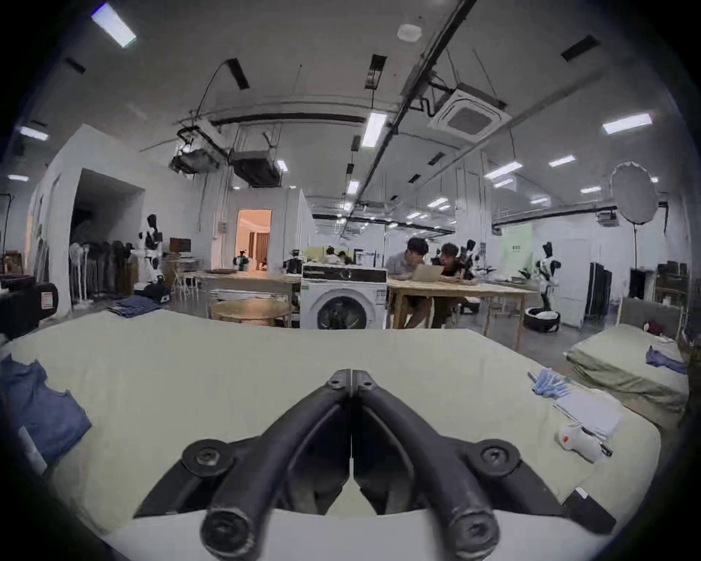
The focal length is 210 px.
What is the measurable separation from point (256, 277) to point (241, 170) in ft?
15.702

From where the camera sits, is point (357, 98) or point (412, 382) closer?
point (412, 382)

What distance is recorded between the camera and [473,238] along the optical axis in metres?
5.732

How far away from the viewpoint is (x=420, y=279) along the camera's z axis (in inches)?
74.82

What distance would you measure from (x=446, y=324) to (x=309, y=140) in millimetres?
6873

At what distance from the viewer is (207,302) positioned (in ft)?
5.051

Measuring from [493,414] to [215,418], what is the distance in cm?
57.6

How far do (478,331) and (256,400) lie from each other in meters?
3.236

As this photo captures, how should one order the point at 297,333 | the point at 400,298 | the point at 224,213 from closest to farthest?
the point at 297,333 → the point at 400,298 → the point at 224,213

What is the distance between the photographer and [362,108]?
131.23 inches

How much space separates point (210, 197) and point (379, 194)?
6.253 m

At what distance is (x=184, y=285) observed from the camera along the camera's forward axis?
11.041ft

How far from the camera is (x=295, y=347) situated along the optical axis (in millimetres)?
687

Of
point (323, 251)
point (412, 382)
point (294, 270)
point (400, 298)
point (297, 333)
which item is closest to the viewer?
point (412, 382)

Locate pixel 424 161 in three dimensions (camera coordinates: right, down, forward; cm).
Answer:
(288.8, -460.3, 690.0)

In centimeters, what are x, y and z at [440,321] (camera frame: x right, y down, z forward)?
(98.0, 44.5, 208.9)

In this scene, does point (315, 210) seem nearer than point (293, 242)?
No

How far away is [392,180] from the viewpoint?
796.8cm

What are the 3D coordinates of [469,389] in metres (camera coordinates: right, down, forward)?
(0.316, 0.287, 0.443)

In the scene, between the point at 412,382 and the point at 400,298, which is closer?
the point at 412,382

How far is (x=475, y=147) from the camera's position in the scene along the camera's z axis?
4089 millimetres

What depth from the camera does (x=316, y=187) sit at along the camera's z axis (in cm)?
797.1

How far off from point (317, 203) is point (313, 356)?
27.051 ft
